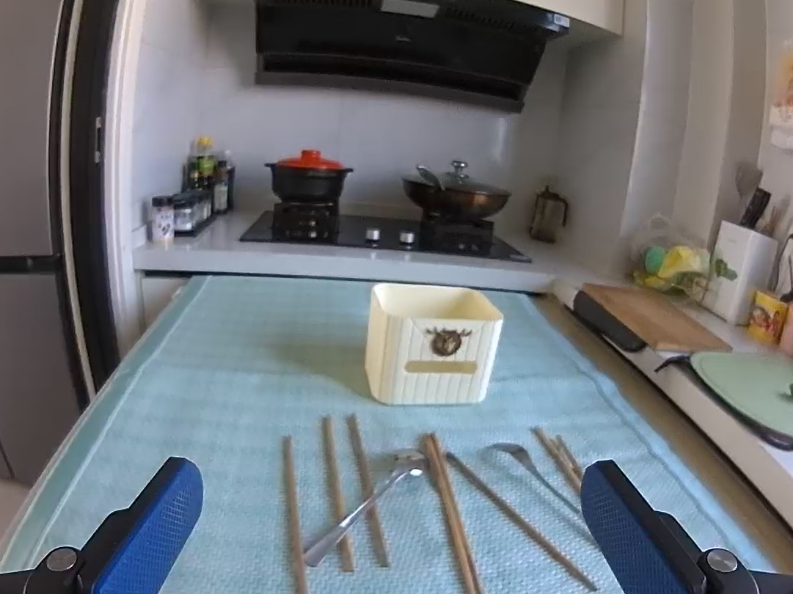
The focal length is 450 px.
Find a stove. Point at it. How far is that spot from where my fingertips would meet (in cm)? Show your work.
Where the fingertips would meet: at (387, 451), depth: about 13.1 cm
Stove: at (309, 224), depth: about 119.2 cm
Ahead = object depth - fingertip depth = 119.2 - 13.1 = 106.1 cm
Right of the fingertips: about -21.5 cm
Down from the fingertips: about -33.1 cm
Distance = sqrt(ahead^2 + right^2 + down^2) = sqrt(106.1^2 + (-21.5)^2 + (-33.1)^2) = 113.2 cm
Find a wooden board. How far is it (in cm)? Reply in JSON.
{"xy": [647, 313], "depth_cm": 81.2}
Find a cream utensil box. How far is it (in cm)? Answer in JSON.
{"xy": [430, 349], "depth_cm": 56.0}
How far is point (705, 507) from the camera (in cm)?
42.5
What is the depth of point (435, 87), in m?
1.29
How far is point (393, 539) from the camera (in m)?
0.38
